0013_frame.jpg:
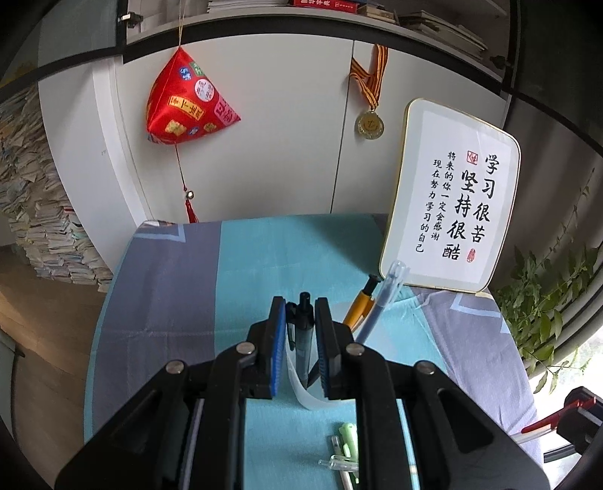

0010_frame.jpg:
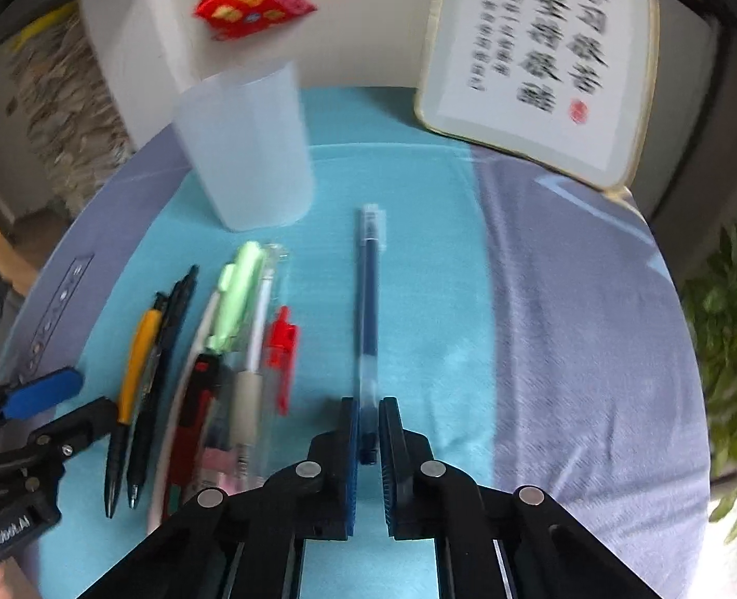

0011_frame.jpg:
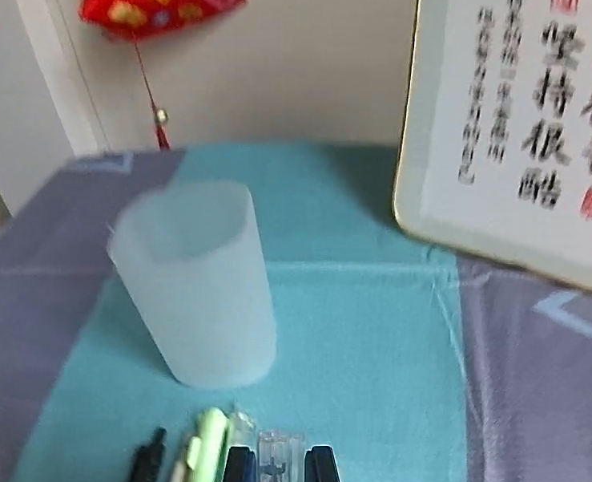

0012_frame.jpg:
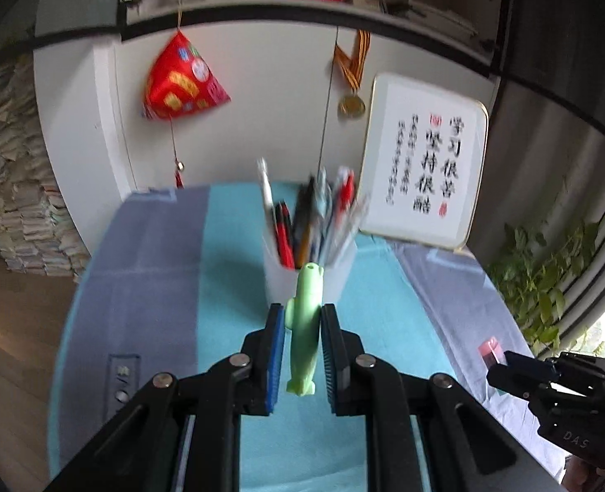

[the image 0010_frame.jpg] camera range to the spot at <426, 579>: 83 millimeters
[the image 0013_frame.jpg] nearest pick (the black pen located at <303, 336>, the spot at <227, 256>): The black pen located at <303, 336>
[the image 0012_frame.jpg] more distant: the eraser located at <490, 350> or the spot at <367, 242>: The spot at <367, 242>
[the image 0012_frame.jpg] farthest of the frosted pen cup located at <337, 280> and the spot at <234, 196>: The spot at <234, 196>
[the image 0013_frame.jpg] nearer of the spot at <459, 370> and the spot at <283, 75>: The spot at <459, 370>
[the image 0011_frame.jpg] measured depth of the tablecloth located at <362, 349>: 279 millimeters
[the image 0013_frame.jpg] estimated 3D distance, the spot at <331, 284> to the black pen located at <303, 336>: 168 millimeters
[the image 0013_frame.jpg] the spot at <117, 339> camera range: 198 millimeters
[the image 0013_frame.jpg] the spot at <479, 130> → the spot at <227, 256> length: 384 millimeters
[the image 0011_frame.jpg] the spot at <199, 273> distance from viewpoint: 214 millimeters
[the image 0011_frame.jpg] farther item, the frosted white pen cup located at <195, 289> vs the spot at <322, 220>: The spot at <322, 220>
